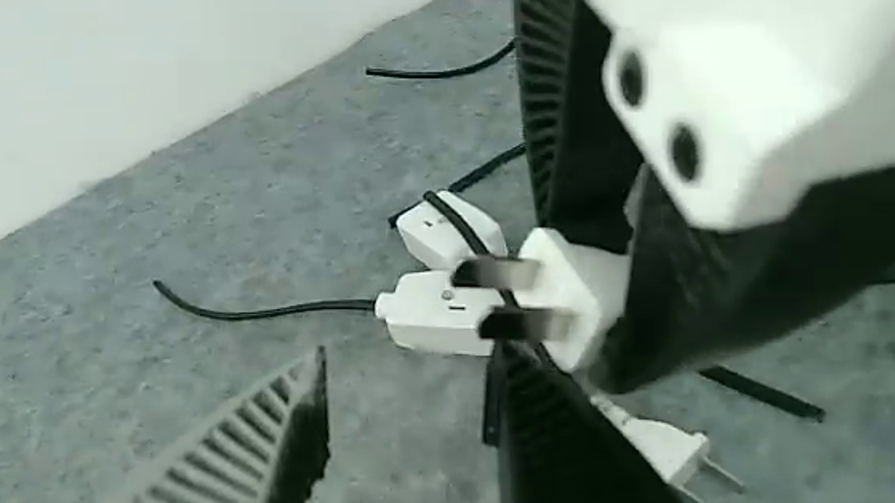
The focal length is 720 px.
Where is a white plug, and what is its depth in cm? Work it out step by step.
Position in the image: (431, 316)
Edge pixels: (430, 352), (444, 271)
Size in the image = √((444 - 430)² + (352 - 271)²) = 82 px
True size ≈ 3.3 cm
Distance from the camera = focal length · true size / size in the image = 720 · 3.3 / 82 = 29.0 cm
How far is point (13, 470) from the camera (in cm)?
29.9
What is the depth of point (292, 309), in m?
0.33
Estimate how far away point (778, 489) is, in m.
0.22
